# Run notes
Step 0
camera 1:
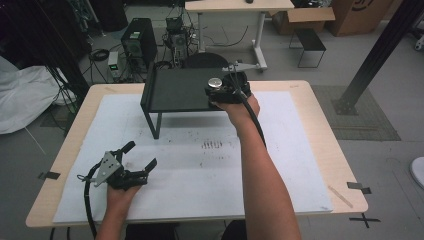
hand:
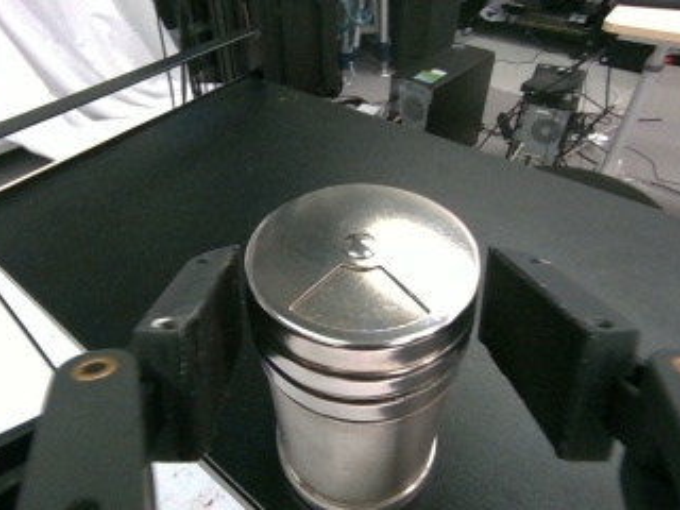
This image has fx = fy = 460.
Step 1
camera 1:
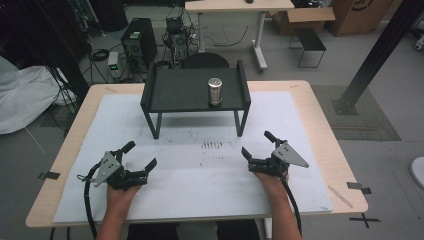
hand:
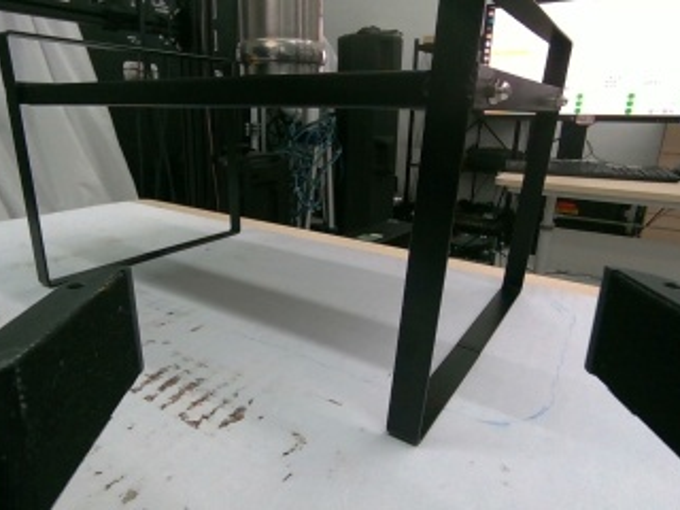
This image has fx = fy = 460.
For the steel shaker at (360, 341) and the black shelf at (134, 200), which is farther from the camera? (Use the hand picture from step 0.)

The black shelf, it's more distant.

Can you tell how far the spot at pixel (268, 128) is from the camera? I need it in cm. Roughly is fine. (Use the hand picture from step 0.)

Maybe 27 cm.

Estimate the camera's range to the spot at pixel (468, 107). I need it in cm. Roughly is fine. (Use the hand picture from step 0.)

I'd estimate 167 cm.

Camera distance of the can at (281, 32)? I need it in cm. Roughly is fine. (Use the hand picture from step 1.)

20 cm, roughly.

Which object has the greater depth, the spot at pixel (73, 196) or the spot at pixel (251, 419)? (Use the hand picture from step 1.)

It would be the spot at pixel (73, 196).

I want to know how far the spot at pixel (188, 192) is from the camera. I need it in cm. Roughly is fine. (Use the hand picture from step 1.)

161 cm from the camera.

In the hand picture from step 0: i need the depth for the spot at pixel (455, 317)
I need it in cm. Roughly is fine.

Approximately 6 cm.

